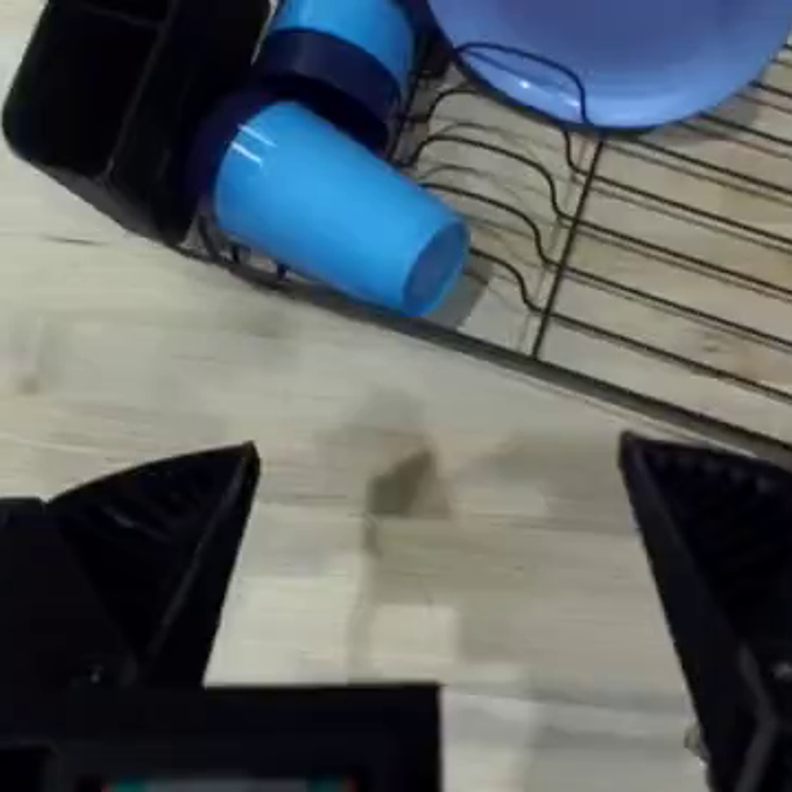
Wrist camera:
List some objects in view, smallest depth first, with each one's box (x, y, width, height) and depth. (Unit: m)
- blue plastic cup: [189, 95, 280, 220], 0.359 m
- blue plastic cup: [255, 0, 161, 150], 0.374 m
- black utensil holder: [2, 0, 269, 244], 0.395 m

